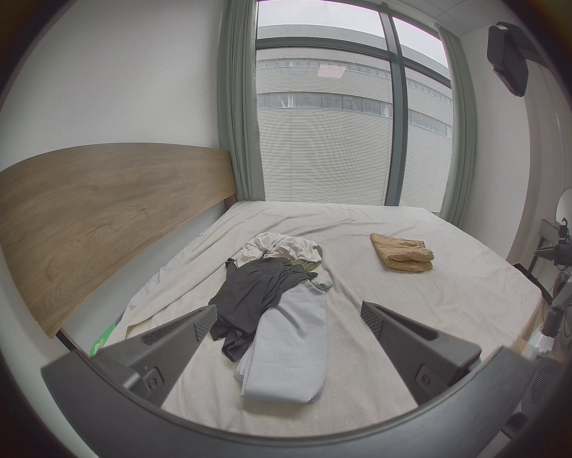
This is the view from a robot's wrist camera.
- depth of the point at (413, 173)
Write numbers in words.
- one hundred twenty-six centimetres
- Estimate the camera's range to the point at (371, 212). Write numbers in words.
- one hundred sixteen centimetres
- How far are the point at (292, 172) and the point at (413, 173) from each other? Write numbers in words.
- one hundred twenty-eight centimetres
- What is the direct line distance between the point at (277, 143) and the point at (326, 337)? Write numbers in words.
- one hundred forty-eight centimetres
